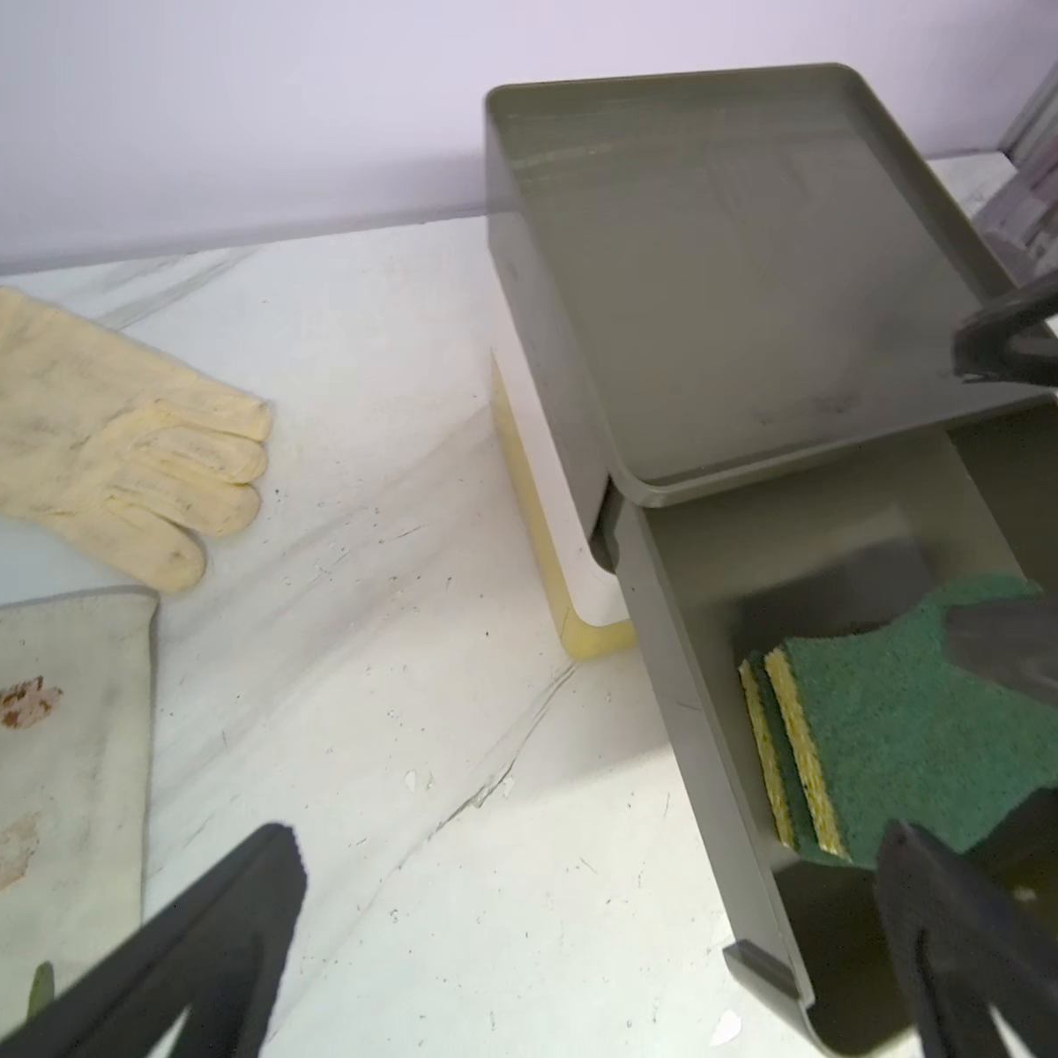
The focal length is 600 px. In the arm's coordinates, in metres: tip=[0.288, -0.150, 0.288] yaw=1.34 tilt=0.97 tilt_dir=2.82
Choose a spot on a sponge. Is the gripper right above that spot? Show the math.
Sponge: at (920, 743)
Where the gripper would land: (536, 862)
Error right in the picture ≈ 0.115 m
Error up in the picture ≈ 0.030 m
Picture right, in the arm's axes = (cos(yaw), sin(yaw)) = (cos(1.34), sin(1.34)) = (0.229, 0.973)
Picture up, in the arm's axes = (-sin(yaw), cos(yaw)) = (-0.973, 0.229)
Move = error right × picture right + error up × picture up = 0.115 × (0.229, 0.973) + 0.030 × (-0.973, 0.229) = (-0.003, 0.119) m
New position = tip + move = (0.288, -0.150) + (-0.003, 0.119) = (0.285, -0.031) m
Distance to move = √((-0.003)² + 0.119²) = 0.119 m
Lined up (within 0.02 m)? 0.119 ≥ 0.02, so no
